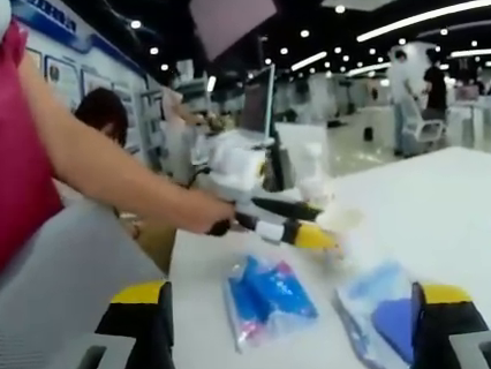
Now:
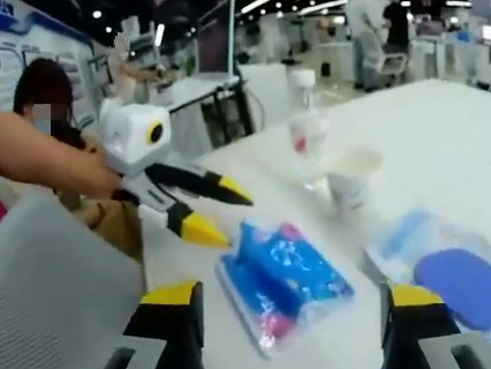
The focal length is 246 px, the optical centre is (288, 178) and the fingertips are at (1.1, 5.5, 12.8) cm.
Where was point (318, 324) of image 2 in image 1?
[286, 335]
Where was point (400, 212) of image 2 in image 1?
[376, 263]
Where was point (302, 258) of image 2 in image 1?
[287, 288]
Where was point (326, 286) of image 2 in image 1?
[299, 310]
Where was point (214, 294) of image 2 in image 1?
[217, 304]
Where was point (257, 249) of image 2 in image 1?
[256, 277]
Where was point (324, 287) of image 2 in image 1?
[298, 310]
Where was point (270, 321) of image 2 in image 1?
[250, 327]
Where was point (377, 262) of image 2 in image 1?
[343, 299]
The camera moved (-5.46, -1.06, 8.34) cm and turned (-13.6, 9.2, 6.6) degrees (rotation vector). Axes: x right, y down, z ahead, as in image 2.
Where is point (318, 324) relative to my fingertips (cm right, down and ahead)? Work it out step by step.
In image 1: (286, 335)
Lens distortion: too large to triangulate
Depth by eye ~ 19.6 cm
Right of the camera ~ 2.8 cm
Down from the camera ~ 13.4 cm
Offset = (right, down, depth) - fingertips = (2.8, 13.4, 19.6) - (1.1, 5.5, 12.8) = (1.7, 7.9, 6.8) cm
Between the fingers? no
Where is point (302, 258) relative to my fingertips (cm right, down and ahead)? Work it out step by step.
In image 1: (287, 288)
Lens distortion: small
Without the rotation = (287, 288) rotated by (13.6, -9.2, -6.6) degrees = (257, 226)
Disparity in x = 257 - 302 = -45 px
Pixels from centre = 257 - 288 = -31 px
Depth = (focal length * move right - pixels from centre * move ahead) / disparity = (246 * (-5.46) - (-31) * 8.34) / (-45) = (-1343.16 - (-258.54)) / (-45) = -1084.62 / (-45) = 24.1 cm
Right of the camera ~ 1.4 cm
Down from the camera ~ 8.1 cm
Offset = (right, down, depth) - fingertips = (1.4, 8.1, 24.1) - (1.1, 5.5, 12.8) = (0.3, 2.6, 11.3) cm
Between the fingers? no
